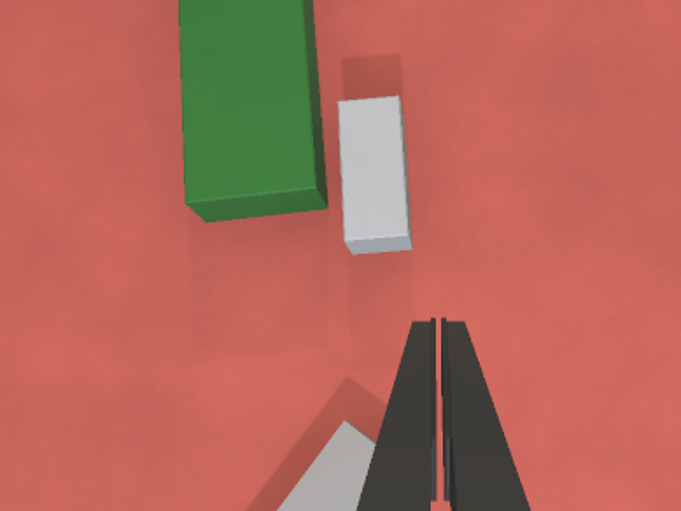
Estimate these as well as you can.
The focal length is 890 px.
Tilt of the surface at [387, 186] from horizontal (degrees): 0
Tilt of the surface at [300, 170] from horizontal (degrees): 0
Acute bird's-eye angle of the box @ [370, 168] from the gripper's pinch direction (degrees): 86
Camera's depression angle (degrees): 74
